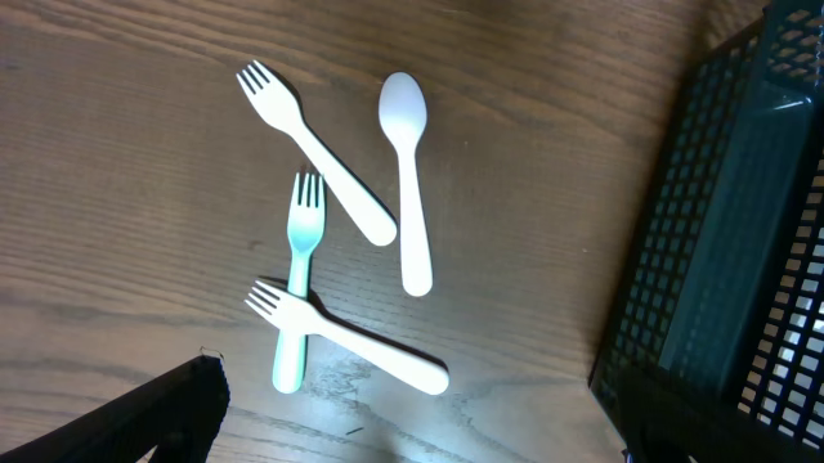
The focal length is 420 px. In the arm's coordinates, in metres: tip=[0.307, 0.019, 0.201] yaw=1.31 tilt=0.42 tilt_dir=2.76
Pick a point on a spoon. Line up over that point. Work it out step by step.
Spoon: pixel (402, 107)
Going straight down, the gripper lands at: (398, 266)
Gap right in the image ~ 0.002 m
Gap up in the image ~ 0.113 m
Image right, in the arm's axes = (cos(yaw), sin(yaw)) = (cos(1.31), sin(1.31)) = (0.258, 0.966)
Image up, in the arm's axes = (-sin(yaw), cos(yaw)) = (-0.966, 0.258)
Move = gap right * image right + gap up * image up = 0.002 * (0.258, 0.966) + 0.113 * (-0.966, 0.258) = (-0.109, 0.031) m
New position = tip + move = (0.307, 0.019) + (-0.109, 0.031) = (0.198, 0.050) m
Length of the move = sqrt((-0.109)**2 + 0.031**2) = 0.113 m
Lined up to begin with (within 0.02 m)? 0.113 >= 0.02, so no
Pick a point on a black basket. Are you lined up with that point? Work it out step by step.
Black basket: pixel (716, 317)
Going straight down, the gripper lands at: (398, 266)
Gap right in the image ~ 0.242 m
Gap up in the image ~ -0.039 m
Image right, in the arm's axes = (cos(yaw), sin(yaw)) = (cos(1.31), sin(1.31)) = (0.258, 0.966)
Image up, in the arm's axes = (-sin(yaw), cos(yaw)) = (-0.966, 0.258)
Move = gap right * image right + gap up * image up = 0.242 * (0.258, 0.966) + (-0.039) * (-0.966, 0.258) = (0.100, 0.224) m
New position = tip + move = (0.307, 0.019) + (0.100, 0.224) = (0.407, 0.243) m
Length of the move = sqrt(0.100**2 + 0.224**2) = 0.245 m
Lined up (within 0.02 m)? 0.245 >= 0.02, so no
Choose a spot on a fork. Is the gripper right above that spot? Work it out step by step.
Fork: pixel (273, 100)
Going straight down, the gripper lands at: (398, 266)
Gap right in the image ~ -0.088 m
Gap up in the image ~ 0.117 m
Image right, in the arm's axes = (cos(yaw), sin(yaw)) = (cos(1.31), sin(1.31)) = (0.258, 0.966)
Image up, in the arm's axes = (-sin(yaw), cos(yaw)) = (-0.966, 0.258)
Move = gap right * image right + gap up * image up = -0.088 * (0.258, 0.966) + 0.117 * (-0.966, 0.258) = (-0.136, -0.055) m
New position = tip + move = (0.307, 0.019) + (-0.136, -0.055) = (0.171, -0.036) m
Length of the move = sqrt((-0.136)**2 + (-0.055)**2) = 0.147 m
Lined up (within 0.02 m)? 0.147 >= 0.02, so no
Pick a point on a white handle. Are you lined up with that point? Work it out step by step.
White handle: pixel (367, 212)
Going straight down, the gripper lands at: (398, 266)
Gap right in the image ~ -0.022 m
Gap up in the image ~ 0.040 m
Image right, in the arm's axes = (cos(yaw), sin(yaw)) = (cos(1.31), sin(1.31)) = (0.258, 0.966)
Image up, in the arm's axes = (-sin(yaw), cos(yaw)) = (-0.966, 0.258)
Move = gap right * image right + gap up * image up = -0.022 * (0.258, 0.966) + 0.040 * (-0.966, 0.258) = (-0.044, -0.011) m
New position = tip + move = (0.307, 0.019) + (-0.044, -0.011) = (0.263, 0.008) m
Length of the move = sqrt((-0.044)**2 + (-0.011)**2) = 0.045 m
Lined up (within 0.02 m)? 0.045 >= 0.02, so no
